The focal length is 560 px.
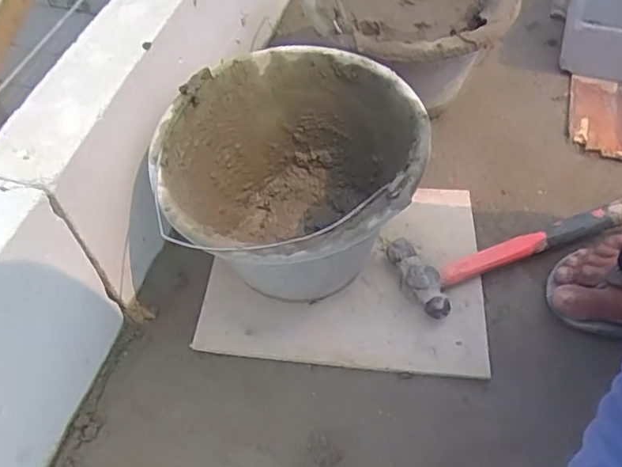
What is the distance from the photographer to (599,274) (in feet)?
1.839

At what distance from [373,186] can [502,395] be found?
24.6 centimetres

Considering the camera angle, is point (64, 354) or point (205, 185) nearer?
point (64, 354)

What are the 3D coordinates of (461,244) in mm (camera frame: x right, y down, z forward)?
(173, 13, 635)

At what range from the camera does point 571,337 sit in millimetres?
553

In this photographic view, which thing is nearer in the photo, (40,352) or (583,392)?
(40,352)

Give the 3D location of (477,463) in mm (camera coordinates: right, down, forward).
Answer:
(147, 203, 489)

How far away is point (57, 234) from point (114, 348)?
16.7 cm

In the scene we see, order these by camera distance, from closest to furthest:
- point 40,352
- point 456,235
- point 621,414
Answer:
point 621,414 < point 40,352 < point 456,235

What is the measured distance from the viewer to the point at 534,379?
52.9 cm

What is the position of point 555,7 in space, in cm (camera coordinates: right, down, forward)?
(38.2, -35.3, 86.6)

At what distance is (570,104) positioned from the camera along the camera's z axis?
755 mm

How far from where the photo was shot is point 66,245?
1.493 feet

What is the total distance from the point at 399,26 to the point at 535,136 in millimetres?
230

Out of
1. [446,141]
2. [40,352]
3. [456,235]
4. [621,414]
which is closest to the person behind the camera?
[621,414]

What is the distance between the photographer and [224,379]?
553 millimetres

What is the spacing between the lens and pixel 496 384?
53.1 cm

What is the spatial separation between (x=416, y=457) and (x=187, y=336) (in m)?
0.257

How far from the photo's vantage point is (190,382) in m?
0.552

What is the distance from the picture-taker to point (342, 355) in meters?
0.555

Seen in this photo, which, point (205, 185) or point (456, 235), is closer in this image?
point (205, 185)

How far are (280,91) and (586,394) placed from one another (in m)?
0.421

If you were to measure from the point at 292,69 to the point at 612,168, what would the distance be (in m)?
0.418
